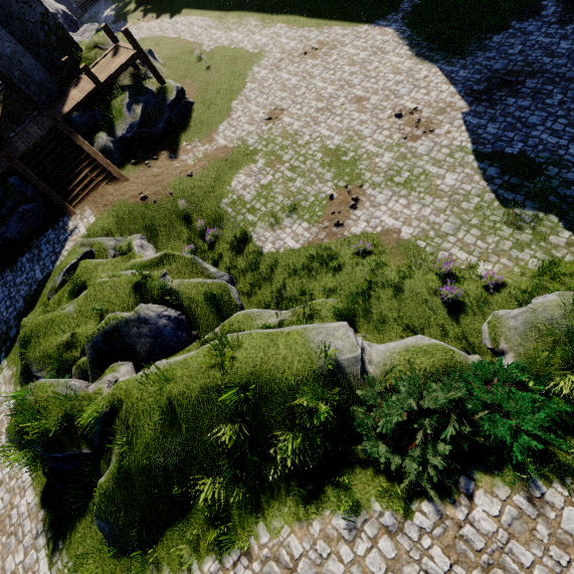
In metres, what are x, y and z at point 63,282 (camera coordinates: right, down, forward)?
(-9.38, -0.20, 13.63)

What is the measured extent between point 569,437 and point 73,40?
1183 inches

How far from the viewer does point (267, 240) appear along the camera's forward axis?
1364 centimetres

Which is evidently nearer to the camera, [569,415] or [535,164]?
[569,415]

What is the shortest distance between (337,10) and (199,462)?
25.6 m

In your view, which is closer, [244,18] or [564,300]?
[564,300]

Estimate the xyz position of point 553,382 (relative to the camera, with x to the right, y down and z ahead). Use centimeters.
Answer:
(535, 190, 650)

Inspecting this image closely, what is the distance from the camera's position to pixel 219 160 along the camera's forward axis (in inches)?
675

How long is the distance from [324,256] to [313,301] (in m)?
1.94

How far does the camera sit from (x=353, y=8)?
63.7ft

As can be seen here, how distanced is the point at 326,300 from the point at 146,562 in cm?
806

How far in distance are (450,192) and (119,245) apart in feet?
43.9

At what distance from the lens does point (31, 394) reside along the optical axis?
9.19 m

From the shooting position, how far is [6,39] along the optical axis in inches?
622

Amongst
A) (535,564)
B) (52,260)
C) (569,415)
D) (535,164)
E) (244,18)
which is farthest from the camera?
(244,18)

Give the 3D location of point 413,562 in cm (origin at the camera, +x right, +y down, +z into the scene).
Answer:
(224, 486, 589)

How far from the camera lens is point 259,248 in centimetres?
1363

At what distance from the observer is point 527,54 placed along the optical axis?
13300mm

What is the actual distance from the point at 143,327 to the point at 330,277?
6446 mm

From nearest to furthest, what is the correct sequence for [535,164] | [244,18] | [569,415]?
1. [569,415]
2. [535,164]
3. [244,18]

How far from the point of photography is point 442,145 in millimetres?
12521

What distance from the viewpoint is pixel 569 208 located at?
9.90 meters
